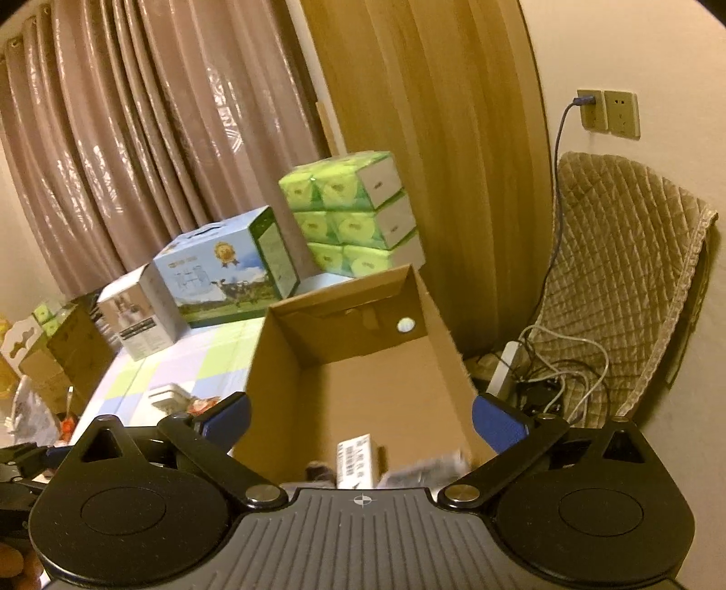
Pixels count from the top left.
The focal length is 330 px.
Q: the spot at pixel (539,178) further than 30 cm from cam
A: yes
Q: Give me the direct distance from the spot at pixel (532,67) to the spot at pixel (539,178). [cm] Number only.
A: 29.1
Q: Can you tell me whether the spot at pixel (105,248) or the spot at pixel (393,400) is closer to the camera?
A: spot at pixel (393,400)
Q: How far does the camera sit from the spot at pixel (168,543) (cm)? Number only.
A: 3.9
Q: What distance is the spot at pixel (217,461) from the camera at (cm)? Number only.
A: 6.7
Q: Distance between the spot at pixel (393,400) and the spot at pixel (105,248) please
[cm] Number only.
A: 171.2
